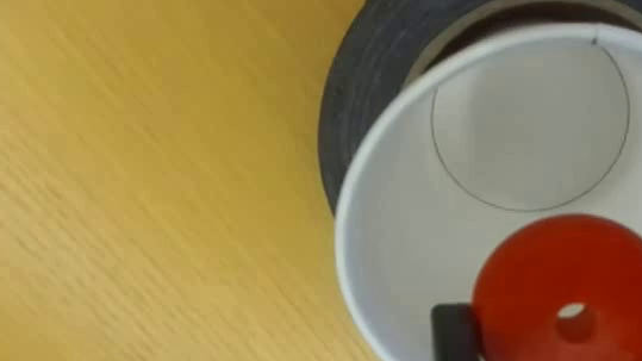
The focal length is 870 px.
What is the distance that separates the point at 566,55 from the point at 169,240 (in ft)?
0.485

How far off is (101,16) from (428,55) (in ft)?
0.380

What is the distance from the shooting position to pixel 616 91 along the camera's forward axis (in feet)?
0.833

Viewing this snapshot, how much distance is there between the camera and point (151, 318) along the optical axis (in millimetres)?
322

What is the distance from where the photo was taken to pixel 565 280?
153 mm

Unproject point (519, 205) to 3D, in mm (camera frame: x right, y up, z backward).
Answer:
(63, -8, -270)

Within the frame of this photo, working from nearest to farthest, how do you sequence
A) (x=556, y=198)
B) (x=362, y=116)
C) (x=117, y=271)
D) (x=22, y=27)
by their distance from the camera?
(x=362, y=116) < (x=556, y=198) < (x=22, y=27) < (x=117, y=271)

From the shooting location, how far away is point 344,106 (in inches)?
9.14

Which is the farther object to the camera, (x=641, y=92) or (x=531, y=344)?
(x=641, y=92)

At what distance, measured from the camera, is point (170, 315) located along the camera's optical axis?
32.0 centimetres

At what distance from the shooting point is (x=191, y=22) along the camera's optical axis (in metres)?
0.282

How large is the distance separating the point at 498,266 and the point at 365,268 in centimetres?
3.4

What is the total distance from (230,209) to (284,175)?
0.023 meters

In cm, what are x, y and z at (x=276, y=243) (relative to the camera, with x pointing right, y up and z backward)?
(-1.5, -2.2, -30.3)

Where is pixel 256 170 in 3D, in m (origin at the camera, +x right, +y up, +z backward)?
(-0.021, 0.003, -0.296)

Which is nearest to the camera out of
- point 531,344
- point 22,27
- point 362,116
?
point 531,344

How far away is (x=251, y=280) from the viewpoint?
31.0 cm

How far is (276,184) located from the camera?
0.296 metres

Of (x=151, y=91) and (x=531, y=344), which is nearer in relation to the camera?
(x=531, y=344)

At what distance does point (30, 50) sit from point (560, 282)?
0.204 meters

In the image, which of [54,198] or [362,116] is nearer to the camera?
[362,116]

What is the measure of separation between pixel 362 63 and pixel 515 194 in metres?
0.073

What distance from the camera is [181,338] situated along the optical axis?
1.058 ft
